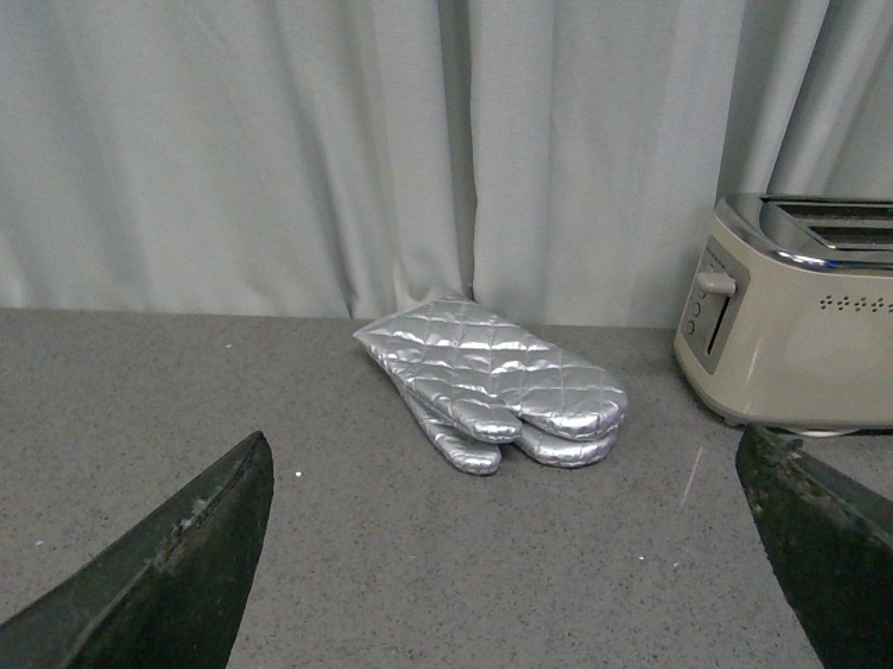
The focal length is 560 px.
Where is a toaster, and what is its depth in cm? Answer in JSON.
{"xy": [783, 342], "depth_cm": 46.6}
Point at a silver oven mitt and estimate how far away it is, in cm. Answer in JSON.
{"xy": [472, 375], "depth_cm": 54.1}
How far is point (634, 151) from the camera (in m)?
0.569
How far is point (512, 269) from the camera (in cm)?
63.9
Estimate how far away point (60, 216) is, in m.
0.620
